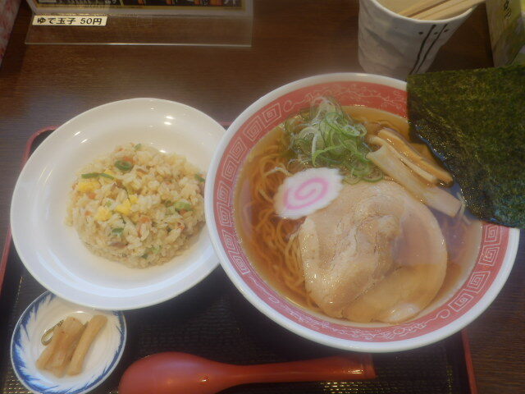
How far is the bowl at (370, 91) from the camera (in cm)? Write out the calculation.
Edges: (261, 96), (448, 337)
Physical span ≈ 23.1 cm
Apparent span = √((448 − 261)² + (337 − 96)²) = 305 px
Focal length ≈ 560 px
Depth = focal length × physical span ÷ apparent span = 560 × 23.1 ÷ 305 = 42.4 cm
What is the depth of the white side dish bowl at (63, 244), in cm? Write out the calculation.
Edges: (10, 232), (208, 232)
Physical span ≈ 16.3 cm
Apparent span = 208 − 10 = 198 px
Depth = focal length × physical span ÷ apparent span = 560 × 16.3 ÷ 198 = 46.1 cm
